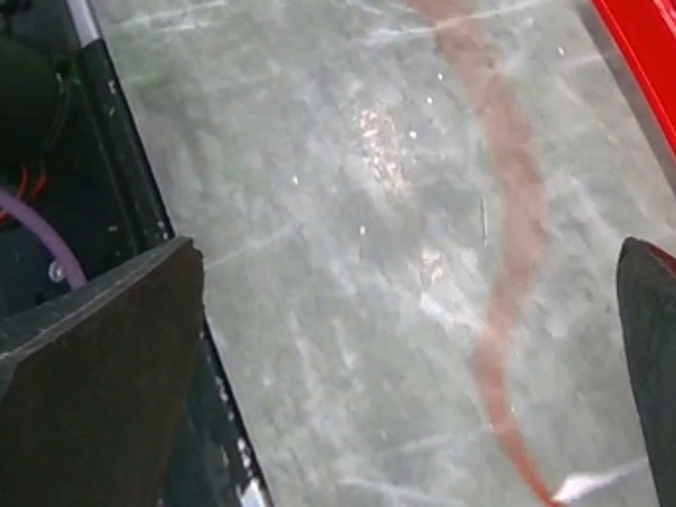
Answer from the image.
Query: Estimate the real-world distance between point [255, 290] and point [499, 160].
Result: 4.6 inches
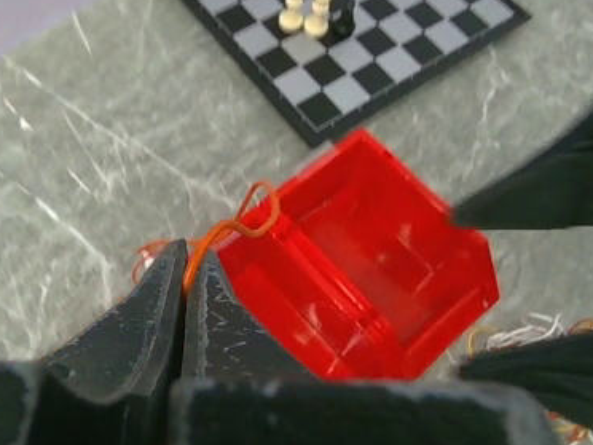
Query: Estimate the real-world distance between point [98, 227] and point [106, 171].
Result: 2.3 inches
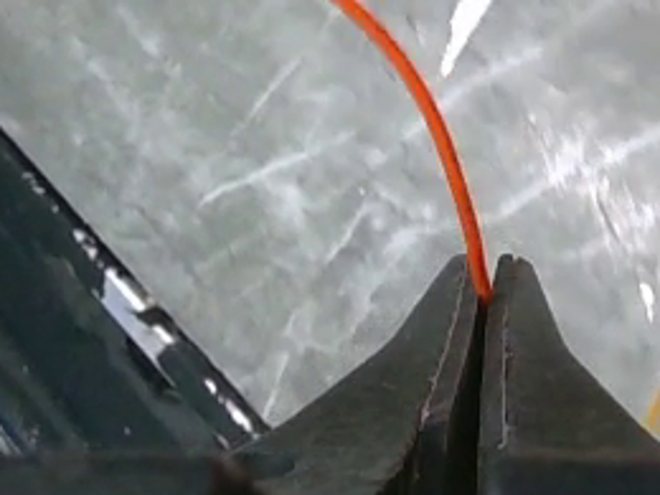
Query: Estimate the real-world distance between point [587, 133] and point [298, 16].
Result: 3.3 inches
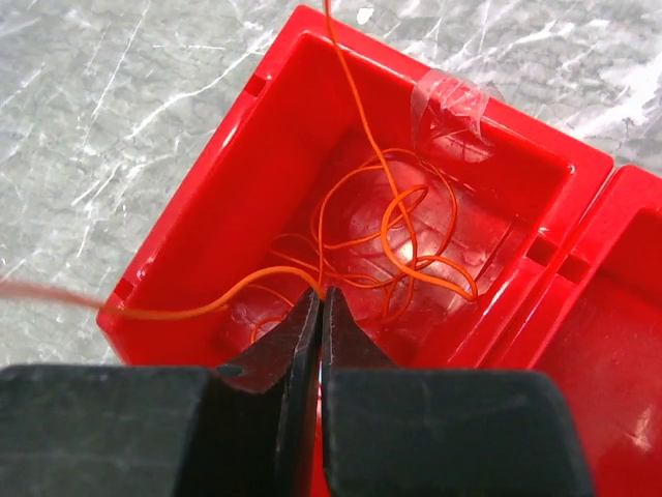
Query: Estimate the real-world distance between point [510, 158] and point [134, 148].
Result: 8.7 inches
